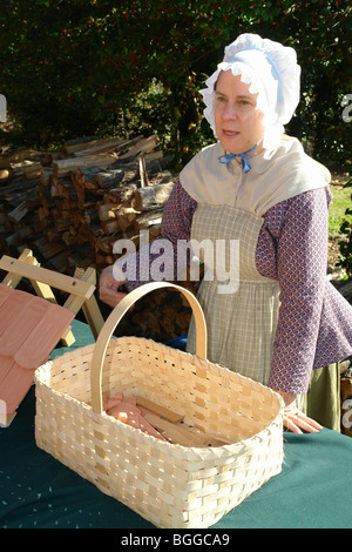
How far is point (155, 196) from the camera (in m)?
4.020
